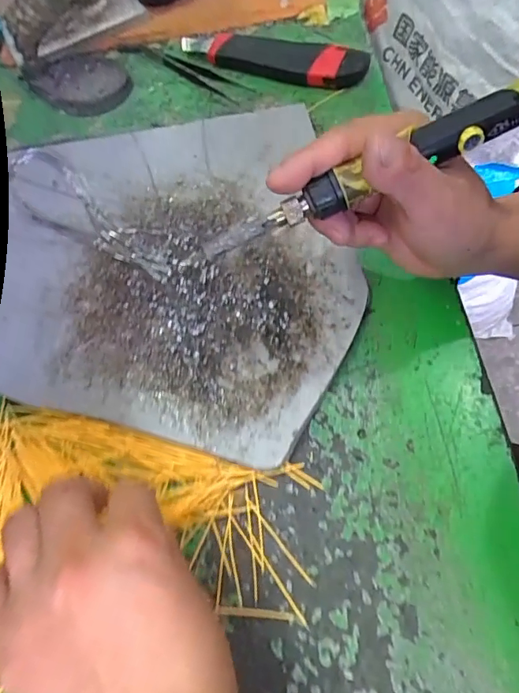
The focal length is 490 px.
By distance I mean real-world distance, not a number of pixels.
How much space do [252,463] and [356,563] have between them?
72 mm

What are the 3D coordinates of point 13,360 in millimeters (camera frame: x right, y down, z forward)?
(-151, 8, 296)

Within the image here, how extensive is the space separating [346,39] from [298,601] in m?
0.465

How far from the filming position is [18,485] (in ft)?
0.879

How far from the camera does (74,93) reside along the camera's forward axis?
0.434m

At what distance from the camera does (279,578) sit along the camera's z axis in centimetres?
24.1

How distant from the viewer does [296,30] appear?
0.457 metres

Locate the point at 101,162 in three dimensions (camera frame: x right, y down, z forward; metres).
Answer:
(-0.122, -0.142, 0.375)

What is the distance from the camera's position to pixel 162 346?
29.5 centimetres

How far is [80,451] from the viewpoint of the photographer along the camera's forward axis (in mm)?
275

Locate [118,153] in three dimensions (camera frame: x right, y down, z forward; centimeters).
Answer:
(-11.0, -15.1, 37.9)

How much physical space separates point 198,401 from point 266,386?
0.040 meters

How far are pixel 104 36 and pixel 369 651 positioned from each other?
54.0cm

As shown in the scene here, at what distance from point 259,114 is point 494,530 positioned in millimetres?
337

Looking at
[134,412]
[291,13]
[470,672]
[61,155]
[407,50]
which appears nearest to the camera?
[470,672]

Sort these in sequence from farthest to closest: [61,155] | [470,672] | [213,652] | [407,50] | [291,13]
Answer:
[407,50] → [291,13] → [61,155] → [470,672] → [213,652]

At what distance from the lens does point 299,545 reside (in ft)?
0.814

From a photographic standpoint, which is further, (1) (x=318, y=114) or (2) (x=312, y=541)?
(1) (x=318, y=114)

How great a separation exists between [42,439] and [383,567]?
200 mm

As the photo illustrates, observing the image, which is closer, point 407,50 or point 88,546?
point 88,546

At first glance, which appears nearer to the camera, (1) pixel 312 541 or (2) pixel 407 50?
(1) pixel 312 541

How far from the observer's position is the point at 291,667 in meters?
0.224

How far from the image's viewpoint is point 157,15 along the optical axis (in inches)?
18.94
